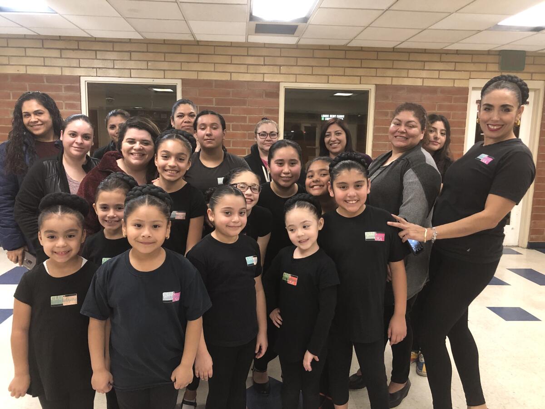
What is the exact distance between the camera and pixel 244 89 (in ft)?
15.4

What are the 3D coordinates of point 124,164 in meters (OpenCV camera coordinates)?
(-0.79, -0.22, 1.88)

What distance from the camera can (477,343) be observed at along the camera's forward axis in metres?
2.64

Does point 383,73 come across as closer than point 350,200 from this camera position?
No

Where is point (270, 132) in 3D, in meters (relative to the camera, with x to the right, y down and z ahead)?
(-0.01, -0.59, 2.89)

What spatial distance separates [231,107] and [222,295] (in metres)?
3.69

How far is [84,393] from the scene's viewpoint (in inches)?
54.7

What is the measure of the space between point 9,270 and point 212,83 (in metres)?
3.29

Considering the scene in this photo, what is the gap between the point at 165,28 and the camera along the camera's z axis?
4.02 meters

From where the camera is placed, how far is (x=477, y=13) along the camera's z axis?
11.2 ft

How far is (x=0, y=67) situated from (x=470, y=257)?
221 inches

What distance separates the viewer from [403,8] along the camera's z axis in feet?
10.8

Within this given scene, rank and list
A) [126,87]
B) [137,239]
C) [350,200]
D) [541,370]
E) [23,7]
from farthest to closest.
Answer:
[126,87] > [23,7] > [541,370] > [350,200] > [137,239]

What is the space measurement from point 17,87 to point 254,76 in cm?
307

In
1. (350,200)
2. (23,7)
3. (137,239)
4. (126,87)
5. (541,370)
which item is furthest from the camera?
(126,87)

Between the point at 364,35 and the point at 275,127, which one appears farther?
the point at 364,35

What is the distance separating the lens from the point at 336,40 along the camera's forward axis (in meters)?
4.38

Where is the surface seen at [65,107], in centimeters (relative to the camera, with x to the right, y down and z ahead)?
(-273, -127, 462)

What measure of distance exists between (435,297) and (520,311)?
2.14 meters

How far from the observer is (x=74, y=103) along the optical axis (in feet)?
15.2

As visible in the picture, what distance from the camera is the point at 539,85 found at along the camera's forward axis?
4.90m

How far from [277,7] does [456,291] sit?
10.3ft
